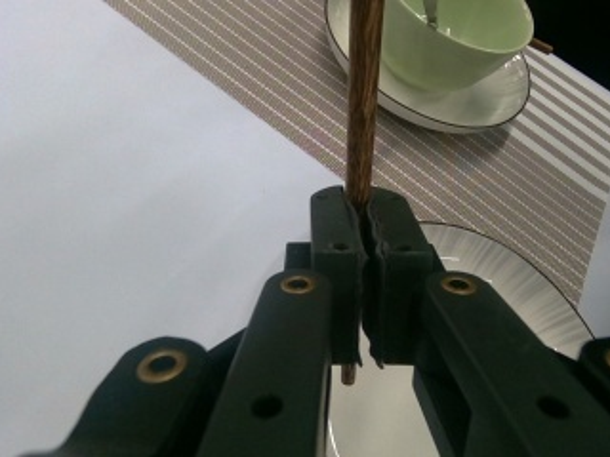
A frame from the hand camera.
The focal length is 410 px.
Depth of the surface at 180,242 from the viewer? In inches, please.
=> Somewhere near 9.0 in.
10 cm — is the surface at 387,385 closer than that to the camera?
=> no
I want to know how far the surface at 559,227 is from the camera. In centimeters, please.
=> Its depth is about 30.6 cm.
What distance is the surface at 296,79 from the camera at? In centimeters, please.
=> It's about 30.8 cm away.
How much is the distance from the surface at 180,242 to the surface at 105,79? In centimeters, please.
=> I get 12.4 cm.
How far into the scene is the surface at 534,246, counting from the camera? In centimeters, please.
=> Estimated at 29.1 cm.
